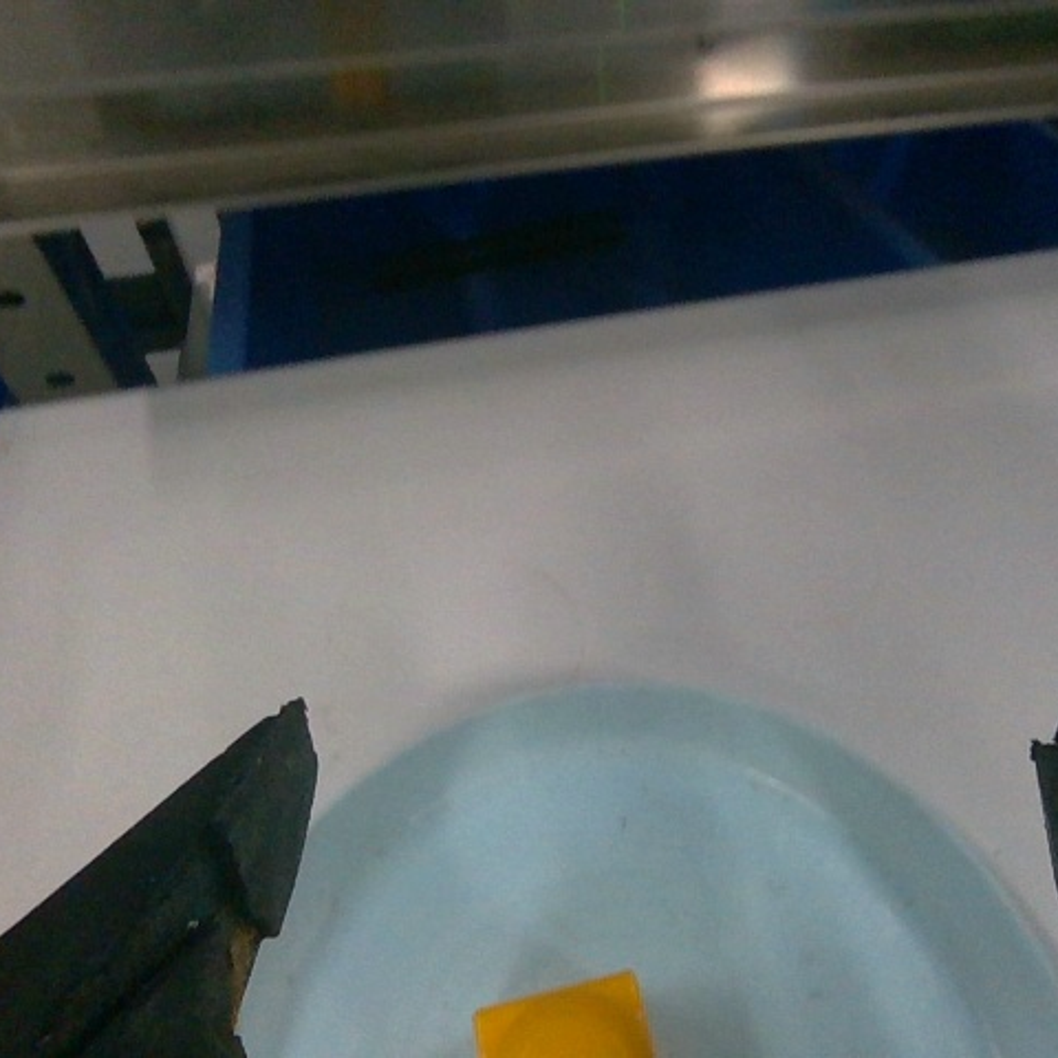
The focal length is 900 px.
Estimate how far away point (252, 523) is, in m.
0.274
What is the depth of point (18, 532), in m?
0.271
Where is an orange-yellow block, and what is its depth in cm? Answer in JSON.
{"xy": [594, 1019], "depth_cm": 14.5}
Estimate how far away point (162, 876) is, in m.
0.073
